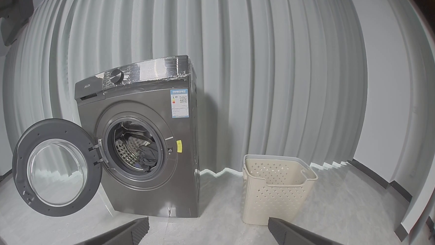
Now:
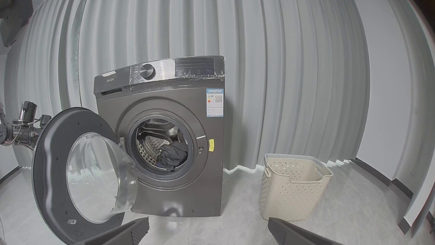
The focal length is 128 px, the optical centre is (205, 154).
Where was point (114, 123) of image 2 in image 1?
[93, 126]
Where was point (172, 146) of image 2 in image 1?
[148, 147]
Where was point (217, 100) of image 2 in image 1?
[182, 100]
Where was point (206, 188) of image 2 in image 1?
[179, 189]
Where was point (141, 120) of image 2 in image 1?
[114, 123]
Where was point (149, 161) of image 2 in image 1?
[128, 162]
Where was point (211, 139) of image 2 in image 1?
[179, 141]
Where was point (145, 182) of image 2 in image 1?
[123, 182]
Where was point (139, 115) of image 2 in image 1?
[113, 118]
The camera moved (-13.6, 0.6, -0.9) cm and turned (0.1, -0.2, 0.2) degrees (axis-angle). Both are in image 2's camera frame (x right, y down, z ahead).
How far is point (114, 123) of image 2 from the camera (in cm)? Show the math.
Match in image 1: (93, 126)
Lens distortion: too large to triangulate
Depth ≈ 51.3 cm
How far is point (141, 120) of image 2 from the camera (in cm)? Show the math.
Match in image 1: (114, 123)
Lens distortion: too large to triangulate
Depth ≈ 51.2 cm
